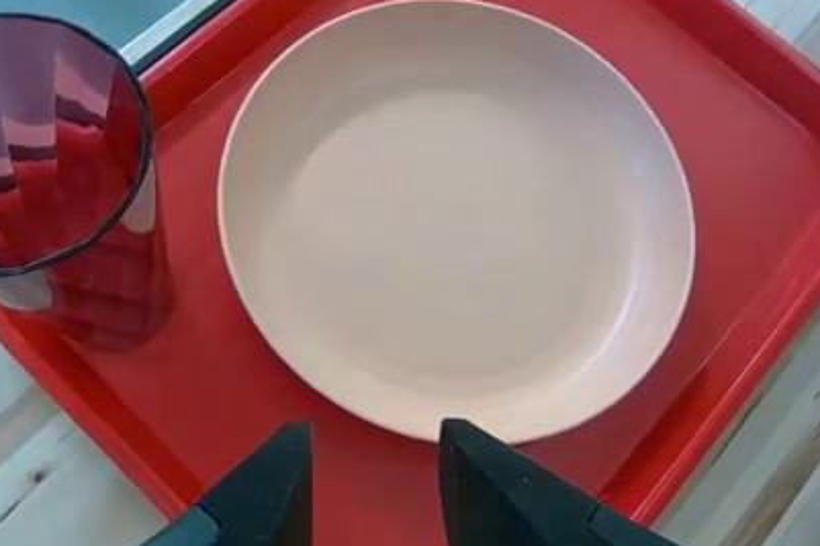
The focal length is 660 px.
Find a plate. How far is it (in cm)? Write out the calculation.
Pixel: (461, 217)
Opposite edges: (219, 219), (694, 219)
Size in the image = 694 - 219 = 475 px
Real size ≈ 25.0 cm
Depth = focal length · real size / size in the image = 660 · 25.0 / 475 = 34.7 cm
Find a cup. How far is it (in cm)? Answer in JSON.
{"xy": [15, 158], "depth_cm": 25.8}
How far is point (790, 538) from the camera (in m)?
0.351
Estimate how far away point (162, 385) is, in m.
0.342
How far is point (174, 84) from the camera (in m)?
0.370
